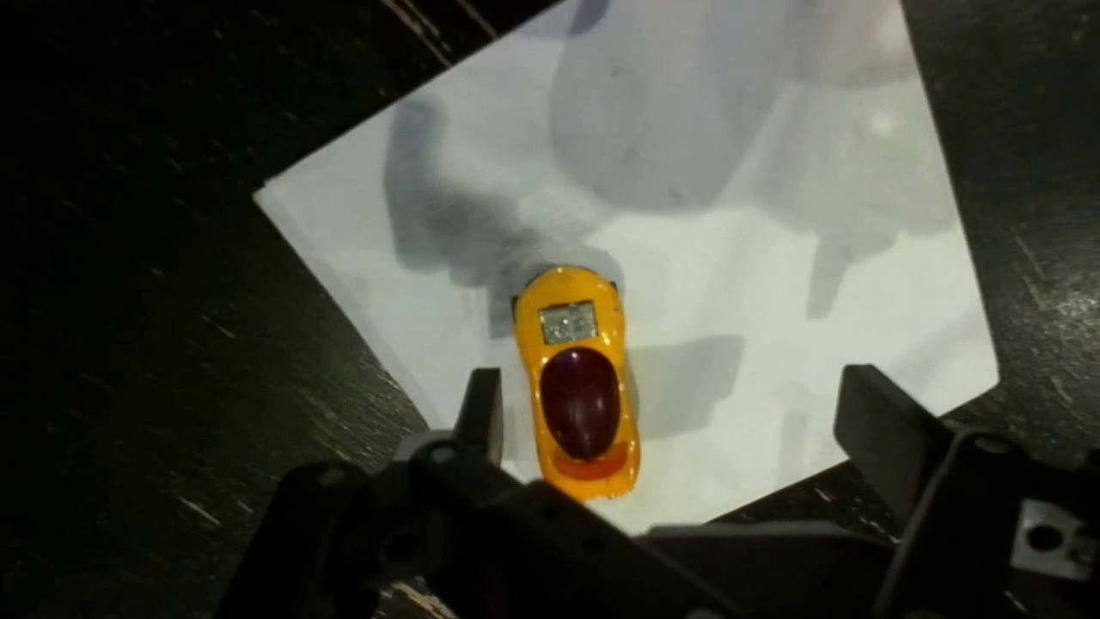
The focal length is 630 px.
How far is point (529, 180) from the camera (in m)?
0.168
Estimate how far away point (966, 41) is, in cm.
16.3
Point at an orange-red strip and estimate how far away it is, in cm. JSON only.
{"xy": [592, 468], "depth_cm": 17.9}
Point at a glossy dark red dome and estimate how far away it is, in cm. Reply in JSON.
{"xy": [582, 405], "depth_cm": 16.8}
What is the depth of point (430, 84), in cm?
15.7
